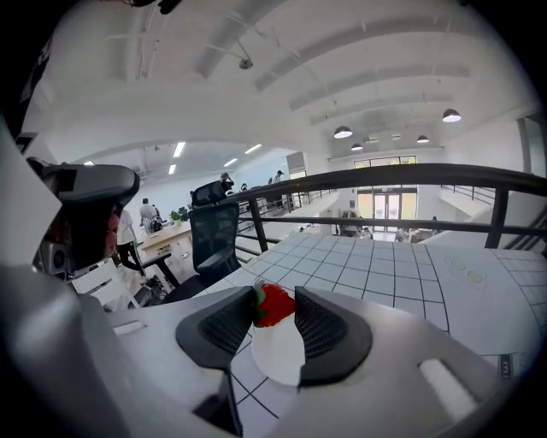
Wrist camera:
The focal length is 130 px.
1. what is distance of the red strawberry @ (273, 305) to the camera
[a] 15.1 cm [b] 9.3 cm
[b]
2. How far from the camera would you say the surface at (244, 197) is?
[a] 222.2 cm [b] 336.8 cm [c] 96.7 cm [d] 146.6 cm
[c]
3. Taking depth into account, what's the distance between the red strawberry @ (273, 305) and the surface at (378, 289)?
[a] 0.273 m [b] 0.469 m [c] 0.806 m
[a]
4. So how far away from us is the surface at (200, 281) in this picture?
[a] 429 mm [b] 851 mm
[b]
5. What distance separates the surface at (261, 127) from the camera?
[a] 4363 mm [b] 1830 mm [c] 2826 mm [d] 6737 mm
[c]
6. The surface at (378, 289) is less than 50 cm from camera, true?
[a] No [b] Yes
[b]
